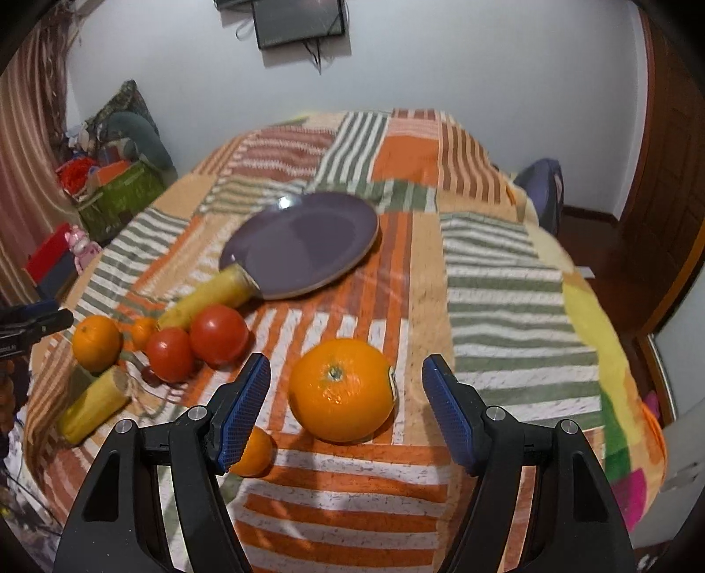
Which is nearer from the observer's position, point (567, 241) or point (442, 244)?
point (442, 244)

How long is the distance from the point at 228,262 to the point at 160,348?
0.15 m

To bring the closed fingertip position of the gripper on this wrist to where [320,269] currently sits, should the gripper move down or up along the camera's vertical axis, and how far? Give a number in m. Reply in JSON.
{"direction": "up", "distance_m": 0.058}

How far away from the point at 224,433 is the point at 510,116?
5.124ft

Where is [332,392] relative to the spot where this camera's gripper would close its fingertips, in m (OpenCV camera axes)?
(-0.007, 0.016, 0.005)

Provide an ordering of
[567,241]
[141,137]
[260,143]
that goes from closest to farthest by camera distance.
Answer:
[260,143] → [141,137] → [567,241]

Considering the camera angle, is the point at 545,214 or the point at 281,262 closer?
the point at 281,262

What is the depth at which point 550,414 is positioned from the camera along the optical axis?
0.13 meters

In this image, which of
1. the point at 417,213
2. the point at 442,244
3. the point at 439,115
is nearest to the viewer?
the point at 442,244

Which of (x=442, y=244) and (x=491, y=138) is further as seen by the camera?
(x=491, y=138)

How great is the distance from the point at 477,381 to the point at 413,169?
37.3cm

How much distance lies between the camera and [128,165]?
1.05m

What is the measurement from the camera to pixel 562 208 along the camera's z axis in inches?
39.03

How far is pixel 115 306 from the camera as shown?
302 millimetres

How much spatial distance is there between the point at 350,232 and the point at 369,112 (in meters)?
0.46

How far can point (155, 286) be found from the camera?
312 mm

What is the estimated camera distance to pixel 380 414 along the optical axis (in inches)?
5.37

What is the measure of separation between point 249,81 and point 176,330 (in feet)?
4.46

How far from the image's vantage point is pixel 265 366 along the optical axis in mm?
106

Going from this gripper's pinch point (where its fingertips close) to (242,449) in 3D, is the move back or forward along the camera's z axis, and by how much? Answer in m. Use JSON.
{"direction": "back", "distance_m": 0.056}

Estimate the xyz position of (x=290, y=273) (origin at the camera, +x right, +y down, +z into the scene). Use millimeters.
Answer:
(-57, -20, 285)

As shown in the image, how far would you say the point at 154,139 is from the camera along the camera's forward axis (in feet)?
3.56

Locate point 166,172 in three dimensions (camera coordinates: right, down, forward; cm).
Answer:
(-110.4, -74.2, 130.6)

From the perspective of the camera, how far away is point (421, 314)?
222 mm

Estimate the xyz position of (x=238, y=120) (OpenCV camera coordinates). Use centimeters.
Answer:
(-54.9, -89.2, 113.5)

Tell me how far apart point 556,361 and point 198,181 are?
624 millimetres

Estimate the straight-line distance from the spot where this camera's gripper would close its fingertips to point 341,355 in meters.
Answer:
0.02
